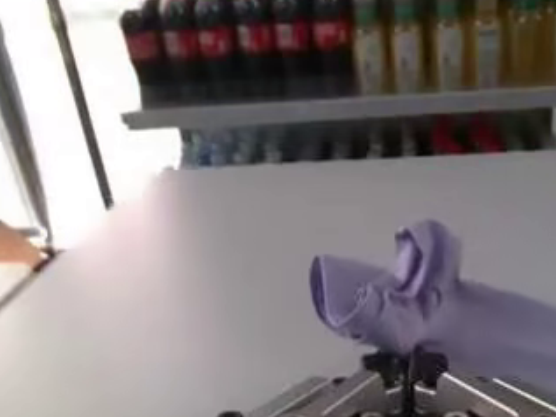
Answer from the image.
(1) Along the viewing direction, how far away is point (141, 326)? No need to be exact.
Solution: 15 in
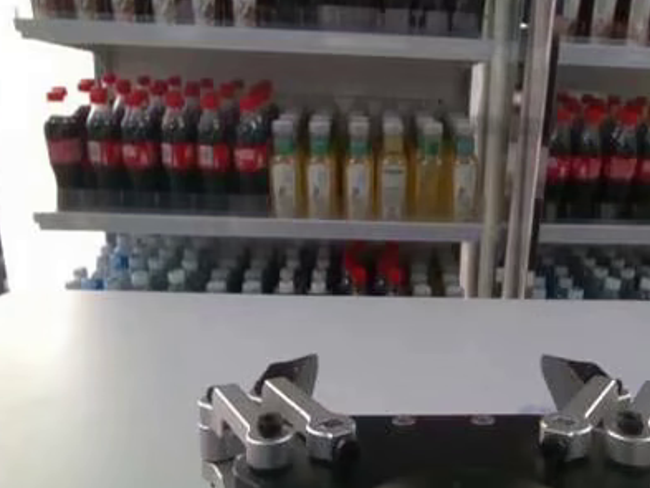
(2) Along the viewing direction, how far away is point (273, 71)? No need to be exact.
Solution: 54 in
